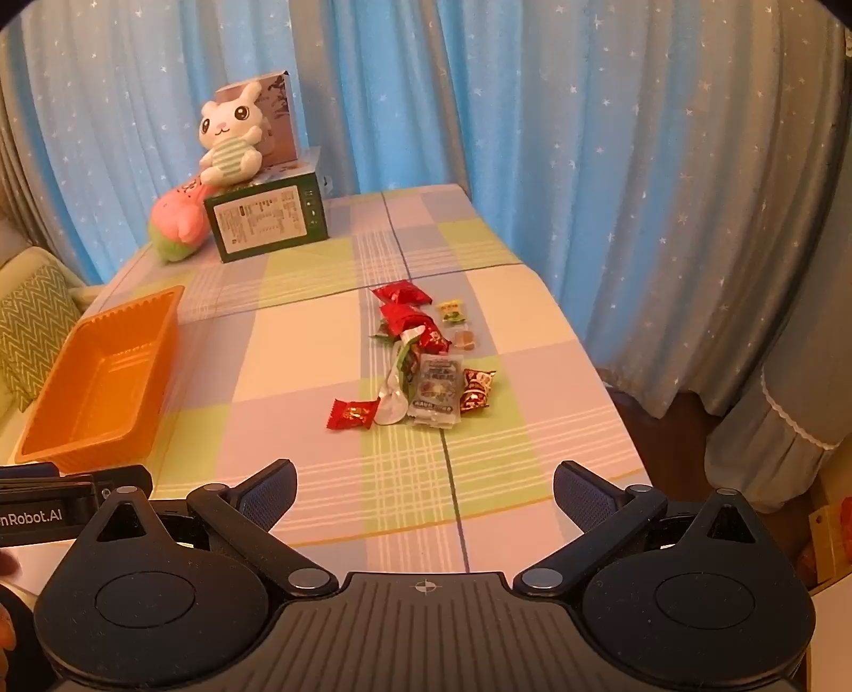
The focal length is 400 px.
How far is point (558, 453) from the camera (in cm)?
33.0
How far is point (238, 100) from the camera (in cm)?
52.1
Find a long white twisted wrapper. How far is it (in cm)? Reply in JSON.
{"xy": [396, 388], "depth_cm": 36.5}
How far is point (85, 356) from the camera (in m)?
0.436
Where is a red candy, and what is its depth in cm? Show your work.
Position in the image: (352, 414)
Edges: (329, 415), (376, 413)
Size in the image = √((376 − 329)² + (415 − 413)²) = 47 px
Real size ≈ 4.5 cm
Distance = focal length × real size ÷ size in the image = 400 × 4.5 ÷ 47 = 38.3 cm
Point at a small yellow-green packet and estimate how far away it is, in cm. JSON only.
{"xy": [453, 312], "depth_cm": 46.5}
